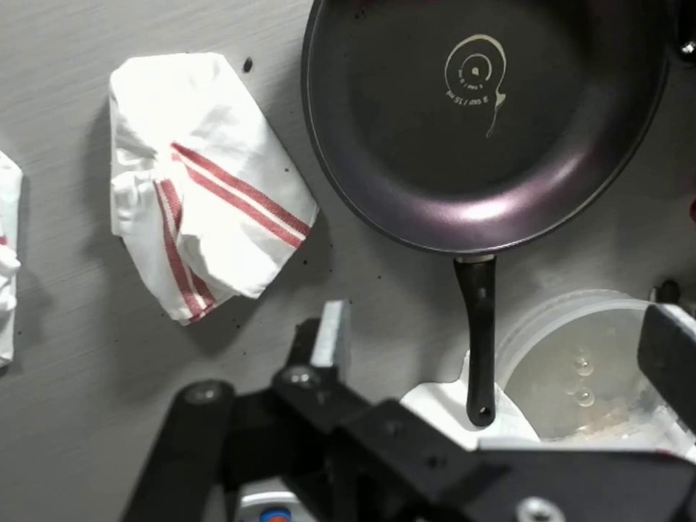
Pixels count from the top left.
less depth (point column 407, row 474 vs point column 538, row 119) = point column 407, row 474
viewer distance to point column 659, row 297 = 0.597 m
depth of point column 544, row 322 = 0.555 m
front-most of point column 164, row 122, point column 367, row 438 = point column 367, row 438
lens-to-point column 427, row 37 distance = 0.445 m
range point column 538, row 119 to point column 164, row 122 = 0.330 m
